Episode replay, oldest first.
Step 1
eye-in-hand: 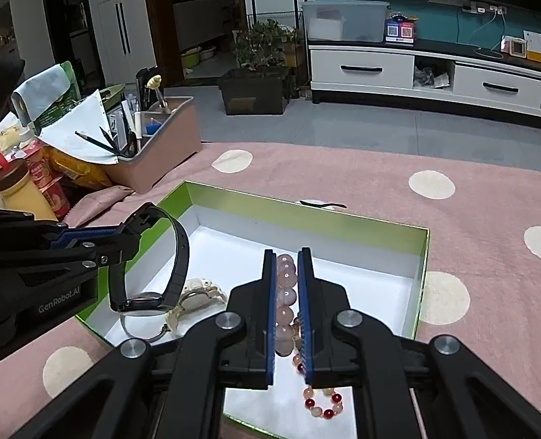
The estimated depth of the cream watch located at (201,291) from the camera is 286 mm.
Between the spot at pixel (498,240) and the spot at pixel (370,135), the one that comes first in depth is the spot at pixel (498,240).
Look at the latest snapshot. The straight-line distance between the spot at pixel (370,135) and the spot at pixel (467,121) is 641 mm.
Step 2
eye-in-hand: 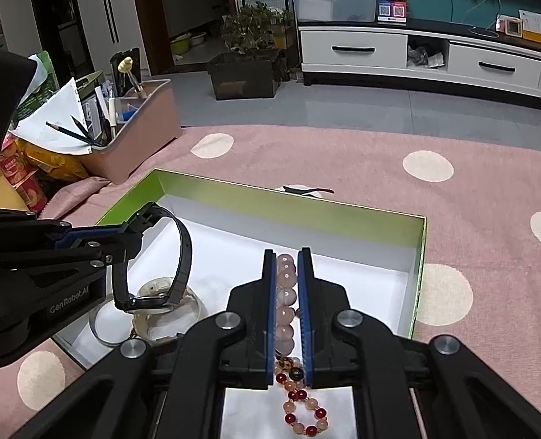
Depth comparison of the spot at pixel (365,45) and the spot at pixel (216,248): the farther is the spot at pixel (365,45).
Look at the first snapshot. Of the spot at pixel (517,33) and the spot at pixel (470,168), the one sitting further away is the spot at pixel (517,33).
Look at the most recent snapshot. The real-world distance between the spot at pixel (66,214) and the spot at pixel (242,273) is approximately 301 mm.
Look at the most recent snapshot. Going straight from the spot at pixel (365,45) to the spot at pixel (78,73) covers 3562 mm.
